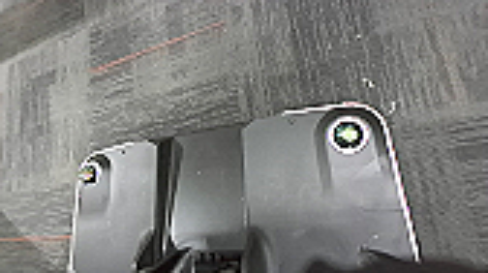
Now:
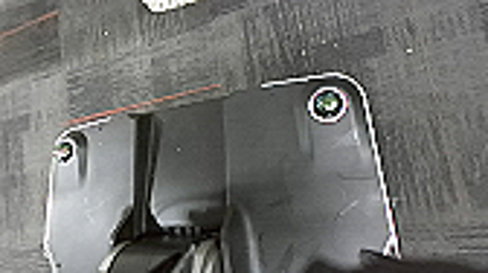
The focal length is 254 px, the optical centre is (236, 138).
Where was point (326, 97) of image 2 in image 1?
[346, 128]
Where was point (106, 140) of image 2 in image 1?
[128, 164]
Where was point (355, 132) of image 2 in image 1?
[377, 164]
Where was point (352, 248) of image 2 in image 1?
out of view
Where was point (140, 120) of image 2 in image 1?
[161, 146]
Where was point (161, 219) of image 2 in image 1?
[180, 245]
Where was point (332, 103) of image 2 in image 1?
[352, 135]
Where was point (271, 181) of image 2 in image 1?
[291, 211]
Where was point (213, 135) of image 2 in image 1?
[232, 160]
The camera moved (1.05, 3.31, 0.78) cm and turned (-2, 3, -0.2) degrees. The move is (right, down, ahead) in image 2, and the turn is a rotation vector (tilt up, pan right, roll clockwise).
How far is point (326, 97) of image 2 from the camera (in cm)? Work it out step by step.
In image 1: (346, 128)
Lens distortion: small
With the camera's turn undone = (346, 128) rotated by (2, -3, 0.2) degrees = (331, 120)
Shift in y = 120 - 97 = 23 px
Pixels from centre = 120 - 138 = -18 px
Depth = (focal length * move down - pixels from centre * move ahead) / shift = (254 * 3.31 - (-18) * 0.78) / 23 = (840.74 - (-14.04)) / 23 = 854.78 / 23 = 37.2 cm
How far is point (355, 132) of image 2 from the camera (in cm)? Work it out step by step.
In image 1: (377, 164)
Lens distortion: small
With the camera's turn undone = (377, 164) rotated by (2, -3, 0.2) degrees = (360, 155)
Shift in y = 155 - 132 = 23 px
Pixels from centre = 155 - 138 = 17 px
Depth = (focal length * move down - pixels from centre * move ahead) / shift = (254 * 3.31 - 17 * 0.78) / 23 = (840.74 - 13.26) / 23 = 827.48 / 23 = 36.0 cm
